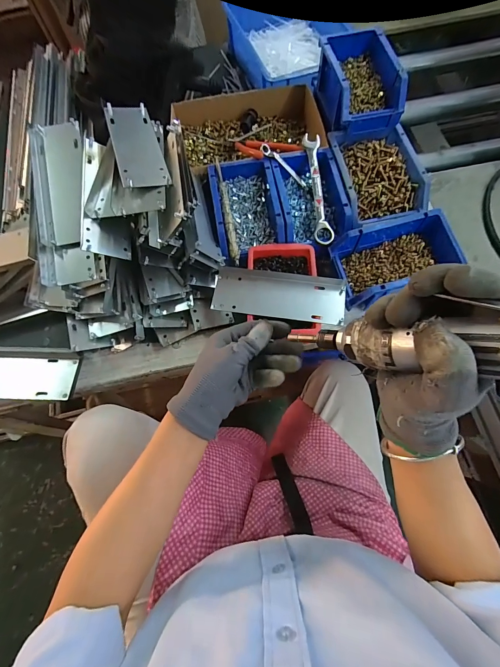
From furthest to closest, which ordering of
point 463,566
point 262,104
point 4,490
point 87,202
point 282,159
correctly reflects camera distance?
point 4,490 > point 262,104 > point 282,159 > point 87,202 > point 463,566

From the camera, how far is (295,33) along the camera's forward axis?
2.273ft

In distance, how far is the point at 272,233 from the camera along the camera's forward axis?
503 mm

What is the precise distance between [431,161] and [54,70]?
2.543 ft

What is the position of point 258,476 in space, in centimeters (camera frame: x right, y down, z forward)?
(1.7, 27.6, 61.1)

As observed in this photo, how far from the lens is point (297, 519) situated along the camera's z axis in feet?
1.487

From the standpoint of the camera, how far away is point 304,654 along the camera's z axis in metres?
0.199

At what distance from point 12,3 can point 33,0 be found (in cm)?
55.7

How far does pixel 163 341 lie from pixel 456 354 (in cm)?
38.4

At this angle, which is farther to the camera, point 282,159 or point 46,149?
point 282,159

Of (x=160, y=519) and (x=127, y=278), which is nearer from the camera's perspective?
(x=160, y=519)

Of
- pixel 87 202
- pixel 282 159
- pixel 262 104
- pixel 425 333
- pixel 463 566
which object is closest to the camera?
pixel 425 333

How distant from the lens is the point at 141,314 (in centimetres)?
45.8

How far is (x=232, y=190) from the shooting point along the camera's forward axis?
53.5cm

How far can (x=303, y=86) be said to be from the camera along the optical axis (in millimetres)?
584

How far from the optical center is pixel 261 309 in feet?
1.443

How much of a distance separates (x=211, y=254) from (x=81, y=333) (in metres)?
0.214

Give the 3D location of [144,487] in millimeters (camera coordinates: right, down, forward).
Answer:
(-100, 147, 302)

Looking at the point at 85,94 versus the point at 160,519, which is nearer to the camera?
the point at 160,519

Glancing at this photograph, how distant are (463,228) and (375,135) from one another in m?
0.227

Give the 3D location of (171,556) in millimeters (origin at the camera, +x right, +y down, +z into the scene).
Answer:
(-99, 283, 402)

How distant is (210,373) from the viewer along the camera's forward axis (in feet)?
1.060

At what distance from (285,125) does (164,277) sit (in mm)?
409
